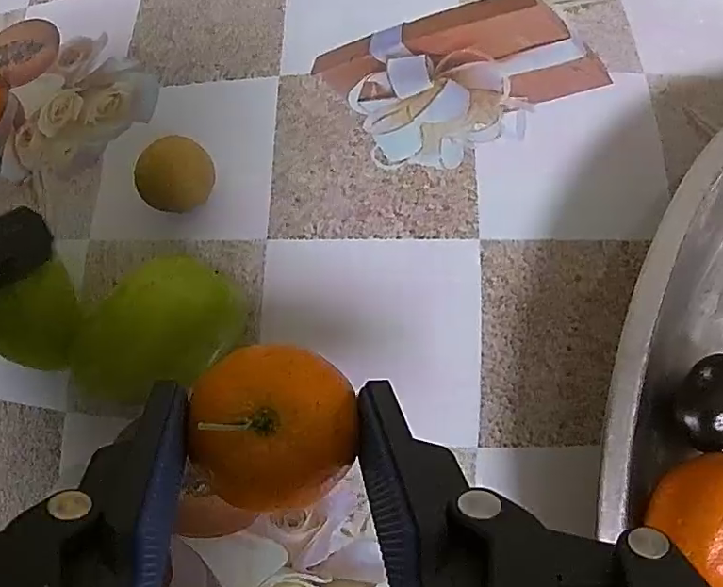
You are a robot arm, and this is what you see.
Does the spot at (686, 81) lie farther from the camera than the spot at (690, 449)? Write 1 for yes and 0 for no. 1
Guess how far the spot at (586, 285) is from the lens. Give it in millimetres. Roughly is fine. 166
Give me the range from the camera to the spot at (589, 431). Give it in millimetres. Roughly is fine. 156
How much distance lies between the spot at (645, 160) and the spot at (690, 449), point to point (millimetres)? Roughly is fine. 92
The spot at (462, 246): more than 340 mm from the lens or not? Write 1 for yes and 0 for no. 0
At what distance from the camera does the spot at (421, 355) appear (millimetres)? Roughly is fine. 167
